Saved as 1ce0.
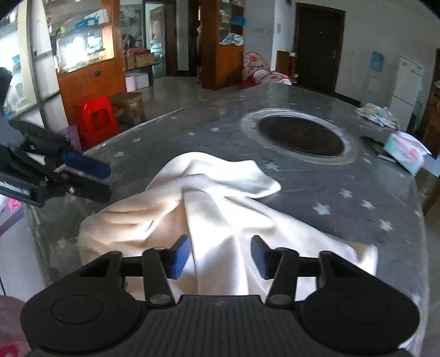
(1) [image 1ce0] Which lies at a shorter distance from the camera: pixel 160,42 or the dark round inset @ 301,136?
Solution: the dark round inset @ 301,136
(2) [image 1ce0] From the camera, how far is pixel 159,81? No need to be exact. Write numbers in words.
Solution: three hundred ninety-seven centimetres
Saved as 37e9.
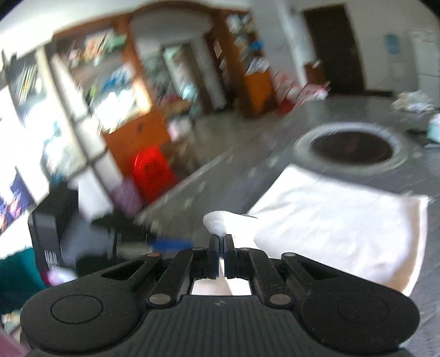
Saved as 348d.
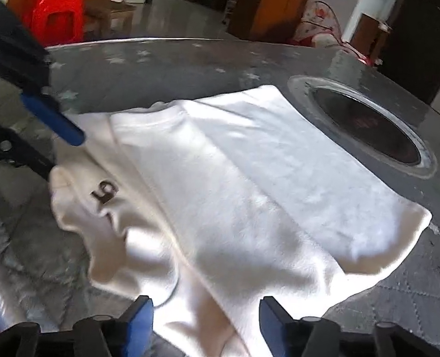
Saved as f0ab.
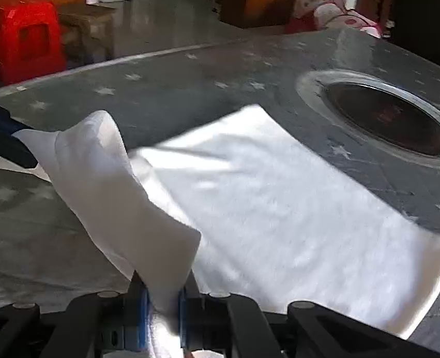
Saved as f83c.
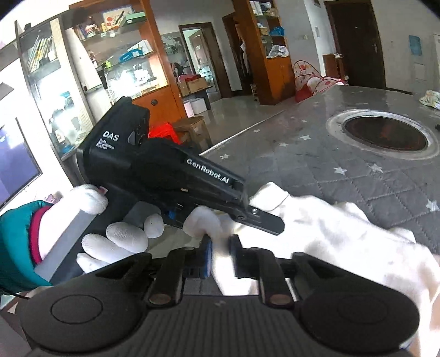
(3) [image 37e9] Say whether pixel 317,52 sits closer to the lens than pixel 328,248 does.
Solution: no
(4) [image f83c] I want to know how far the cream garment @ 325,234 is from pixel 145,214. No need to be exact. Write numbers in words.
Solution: seventeen centimetres
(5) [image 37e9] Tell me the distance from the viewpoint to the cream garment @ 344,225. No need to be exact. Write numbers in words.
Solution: twenty-five centimetres
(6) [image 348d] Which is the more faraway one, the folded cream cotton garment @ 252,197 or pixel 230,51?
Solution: pixel 230,51
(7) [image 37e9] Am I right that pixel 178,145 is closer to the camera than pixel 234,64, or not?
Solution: yes
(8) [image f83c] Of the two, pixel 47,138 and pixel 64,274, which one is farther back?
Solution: pixel 47,138
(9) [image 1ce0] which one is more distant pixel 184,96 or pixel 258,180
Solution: pixel 184,96
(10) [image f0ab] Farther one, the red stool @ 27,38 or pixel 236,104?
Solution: the red stool @ 27,38
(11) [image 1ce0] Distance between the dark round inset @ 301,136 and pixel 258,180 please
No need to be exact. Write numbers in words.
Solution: twenty-five centimetres
